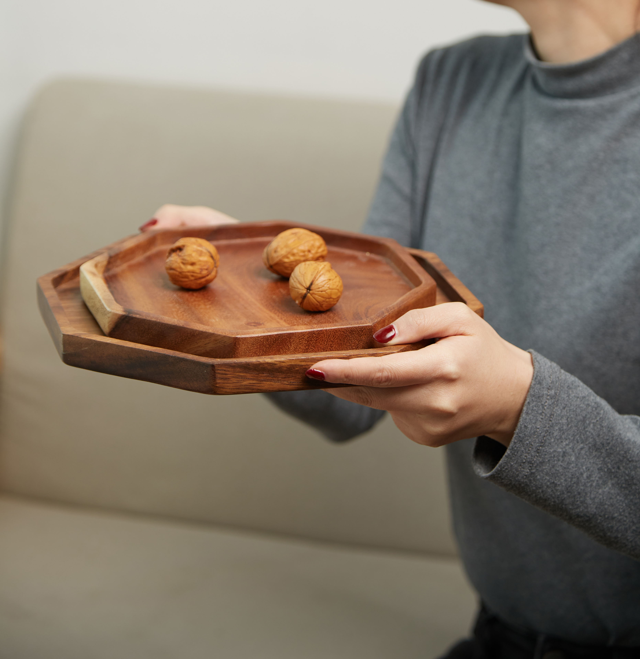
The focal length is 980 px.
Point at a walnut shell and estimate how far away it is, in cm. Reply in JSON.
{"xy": [292, 250], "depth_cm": 67.5}
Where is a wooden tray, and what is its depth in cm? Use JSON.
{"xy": [189, 367], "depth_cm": 55.8}
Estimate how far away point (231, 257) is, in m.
0.730
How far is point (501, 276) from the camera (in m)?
0.871
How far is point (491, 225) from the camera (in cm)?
88.4
